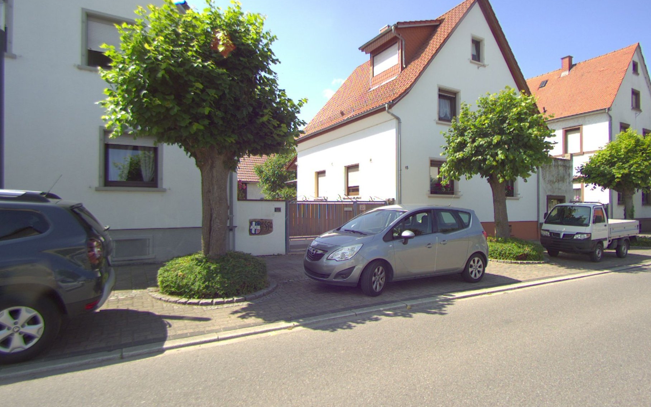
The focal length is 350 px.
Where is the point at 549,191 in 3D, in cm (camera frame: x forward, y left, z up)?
(1832, -1168, 59)

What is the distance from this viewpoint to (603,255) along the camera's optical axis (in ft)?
37.0

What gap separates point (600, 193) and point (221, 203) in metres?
24.0

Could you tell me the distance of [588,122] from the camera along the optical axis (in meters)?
22.0

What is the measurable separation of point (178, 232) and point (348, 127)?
346 inches

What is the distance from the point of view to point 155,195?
909 centimetres

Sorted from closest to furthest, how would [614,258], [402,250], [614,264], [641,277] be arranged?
[402,250]
[641,277]
[614,264]
[614,258]

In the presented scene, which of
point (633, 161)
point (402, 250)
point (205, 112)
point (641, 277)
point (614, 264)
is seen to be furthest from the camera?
point (633, 161)

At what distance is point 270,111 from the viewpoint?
7.01 meters

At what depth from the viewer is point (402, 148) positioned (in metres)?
13.3

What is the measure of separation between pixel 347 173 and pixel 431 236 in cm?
957

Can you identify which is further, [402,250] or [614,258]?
[614,258]

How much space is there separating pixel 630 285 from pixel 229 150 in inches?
324

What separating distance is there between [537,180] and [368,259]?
15.4 meters

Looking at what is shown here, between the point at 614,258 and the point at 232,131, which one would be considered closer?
the point at 232,131

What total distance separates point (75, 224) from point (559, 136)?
2739 cm

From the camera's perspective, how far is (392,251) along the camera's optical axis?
255 inches

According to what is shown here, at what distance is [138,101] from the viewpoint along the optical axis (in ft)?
18.0

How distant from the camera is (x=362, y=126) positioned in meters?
14.8

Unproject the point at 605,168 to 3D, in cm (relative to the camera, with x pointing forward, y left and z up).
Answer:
(1479, -1185, 142)

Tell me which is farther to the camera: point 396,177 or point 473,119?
point 396,177

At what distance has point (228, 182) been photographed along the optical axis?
9917 mm

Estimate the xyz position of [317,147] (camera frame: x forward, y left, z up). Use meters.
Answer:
(18.37, 0.41, 2.79)
